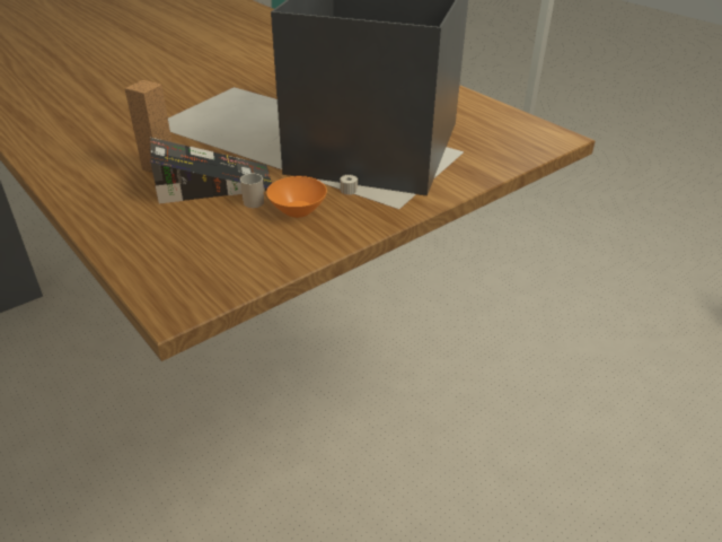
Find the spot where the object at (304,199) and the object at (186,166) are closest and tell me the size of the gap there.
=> 4.1 cm
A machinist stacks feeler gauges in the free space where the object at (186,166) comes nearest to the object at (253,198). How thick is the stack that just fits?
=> 1.5 cm
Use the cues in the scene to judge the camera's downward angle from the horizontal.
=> 37 degrees
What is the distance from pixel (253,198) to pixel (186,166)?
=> 11.3 cm
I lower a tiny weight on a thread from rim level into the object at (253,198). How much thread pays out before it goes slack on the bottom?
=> 3.6 cm
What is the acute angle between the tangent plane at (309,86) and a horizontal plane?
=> 90 degrees
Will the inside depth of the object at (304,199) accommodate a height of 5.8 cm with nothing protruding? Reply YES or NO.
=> NO
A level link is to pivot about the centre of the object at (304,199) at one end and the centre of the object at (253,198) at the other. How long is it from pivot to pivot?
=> 7.2 cm
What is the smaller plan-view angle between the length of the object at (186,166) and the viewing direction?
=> 75 degrees
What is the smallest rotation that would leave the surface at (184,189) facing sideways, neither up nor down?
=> 0 degrees
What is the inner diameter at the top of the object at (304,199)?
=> 8.5 cm
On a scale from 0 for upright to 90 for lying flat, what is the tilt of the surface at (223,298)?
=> 90 degrees
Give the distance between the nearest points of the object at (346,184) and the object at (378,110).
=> 0.6 cm
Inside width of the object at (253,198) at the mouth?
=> 3.1 cm
